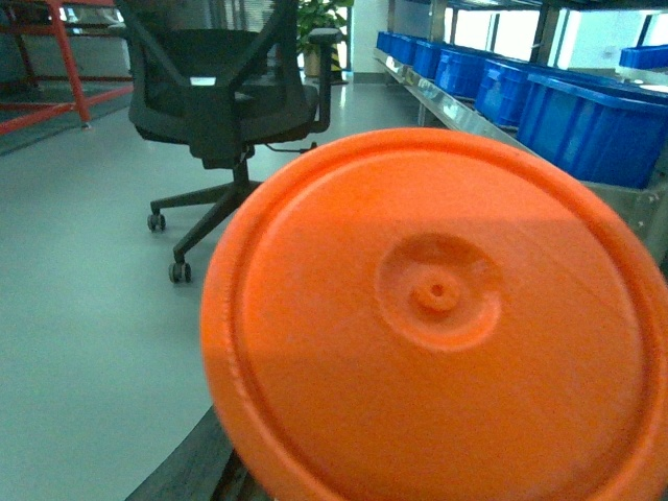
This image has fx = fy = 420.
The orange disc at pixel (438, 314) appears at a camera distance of 6.8cm.
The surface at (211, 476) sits 6.8cm from the camera.
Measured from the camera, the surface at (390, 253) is 7.0cm away.
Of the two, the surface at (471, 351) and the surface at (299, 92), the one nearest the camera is the surface at (471, 351).
